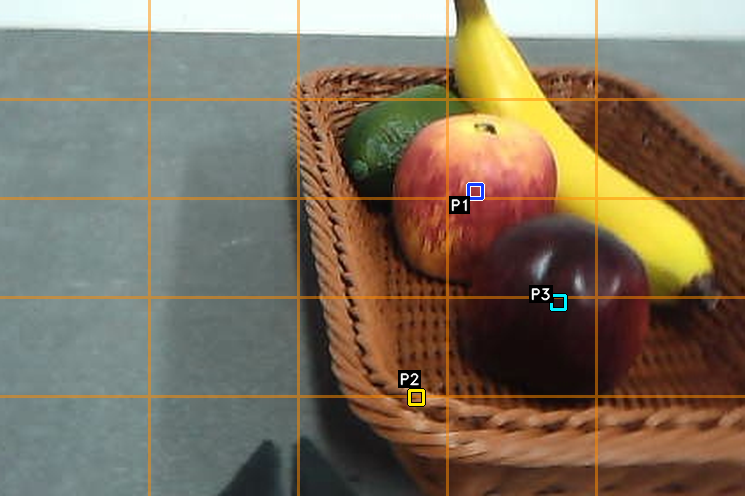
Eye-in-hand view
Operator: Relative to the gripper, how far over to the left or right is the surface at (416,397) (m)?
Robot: Right 0.034 meters
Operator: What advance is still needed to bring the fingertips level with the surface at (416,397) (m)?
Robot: 0.088 meters
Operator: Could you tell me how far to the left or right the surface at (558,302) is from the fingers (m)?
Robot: Right 0.090 meters
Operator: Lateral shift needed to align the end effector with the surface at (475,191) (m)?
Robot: Right 0.075 meters
